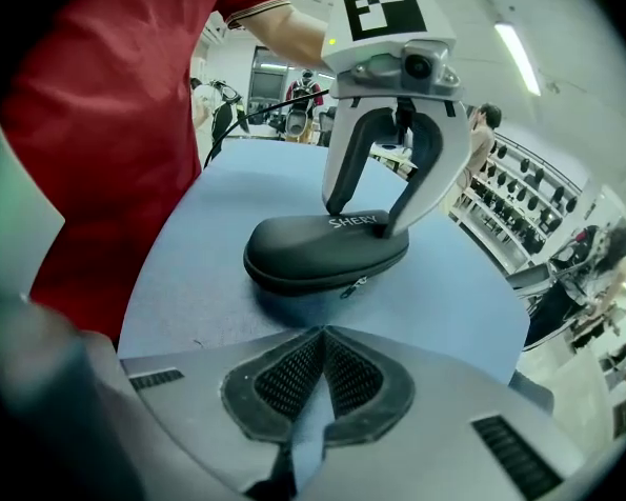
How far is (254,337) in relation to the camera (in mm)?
110

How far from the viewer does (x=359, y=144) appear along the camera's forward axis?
10.9 cm

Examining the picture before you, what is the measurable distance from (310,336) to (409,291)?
0.445 ft

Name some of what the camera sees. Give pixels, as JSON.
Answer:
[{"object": "glasses case", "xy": [313, 255]}]

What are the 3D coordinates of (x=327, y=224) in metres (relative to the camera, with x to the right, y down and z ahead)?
(0.011, -0.019, 0.116)

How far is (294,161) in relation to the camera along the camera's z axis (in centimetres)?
40.3

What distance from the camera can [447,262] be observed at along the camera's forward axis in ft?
0.733

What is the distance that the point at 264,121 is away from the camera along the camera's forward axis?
3.774 metres

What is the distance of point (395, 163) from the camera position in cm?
154.1

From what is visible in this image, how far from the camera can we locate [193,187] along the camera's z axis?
9.32 inches

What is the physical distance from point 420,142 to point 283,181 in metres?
0.255

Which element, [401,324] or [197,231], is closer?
[401,324]

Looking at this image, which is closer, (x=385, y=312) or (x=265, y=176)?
(x=385, y=312)

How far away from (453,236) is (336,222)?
1.228ft

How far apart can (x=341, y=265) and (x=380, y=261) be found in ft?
0.113

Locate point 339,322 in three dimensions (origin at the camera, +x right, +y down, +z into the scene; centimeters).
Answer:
(2.2, 6.3, 13.0)

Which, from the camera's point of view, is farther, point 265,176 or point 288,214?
point 265,176

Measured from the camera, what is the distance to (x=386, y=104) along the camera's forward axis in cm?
8.7
